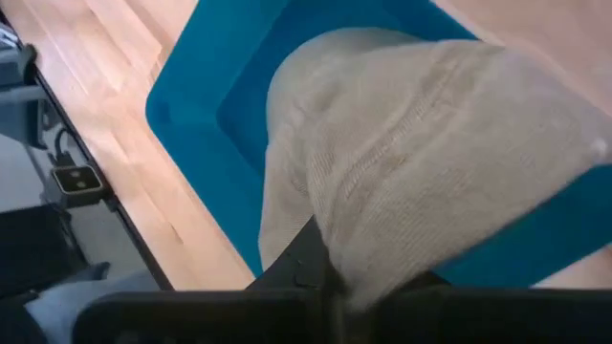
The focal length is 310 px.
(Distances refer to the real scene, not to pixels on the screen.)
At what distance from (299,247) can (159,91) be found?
22.4 centimetres

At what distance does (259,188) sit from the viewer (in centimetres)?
27.4

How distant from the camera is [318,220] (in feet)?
0.289

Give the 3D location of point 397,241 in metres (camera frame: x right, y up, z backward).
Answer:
(0.022, -0.016, -0.073)

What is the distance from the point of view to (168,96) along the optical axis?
0.845 ft

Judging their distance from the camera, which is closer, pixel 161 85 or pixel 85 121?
pixel 161 85

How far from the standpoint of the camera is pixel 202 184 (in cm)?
24.2

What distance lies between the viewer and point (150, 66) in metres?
0.348

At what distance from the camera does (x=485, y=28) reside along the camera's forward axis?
0.623 ft

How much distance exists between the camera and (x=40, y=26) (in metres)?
0.465

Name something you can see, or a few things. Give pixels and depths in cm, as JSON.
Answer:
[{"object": "blue tray", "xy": [200, 105], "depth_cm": 28.5}]

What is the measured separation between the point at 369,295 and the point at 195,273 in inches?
12.36

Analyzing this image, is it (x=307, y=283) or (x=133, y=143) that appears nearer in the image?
(x=307, y=283)

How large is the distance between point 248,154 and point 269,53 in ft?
0.295

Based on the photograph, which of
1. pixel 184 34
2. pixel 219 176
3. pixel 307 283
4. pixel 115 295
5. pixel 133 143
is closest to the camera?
pixel 115 295

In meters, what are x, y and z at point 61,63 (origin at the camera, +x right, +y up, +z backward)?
(-0.349, 0.161, -0.445)

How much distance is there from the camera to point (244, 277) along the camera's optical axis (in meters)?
0.306

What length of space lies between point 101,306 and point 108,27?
1.493 feet
